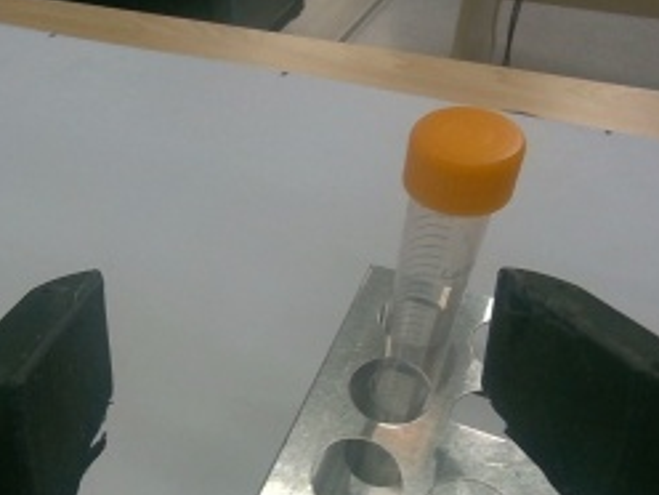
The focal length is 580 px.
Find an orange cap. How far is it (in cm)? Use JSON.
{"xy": [466, 142], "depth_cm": 10.4}
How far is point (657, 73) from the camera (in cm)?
171.7
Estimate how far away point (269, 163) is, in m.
0.32
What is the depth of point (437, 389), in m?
0.13
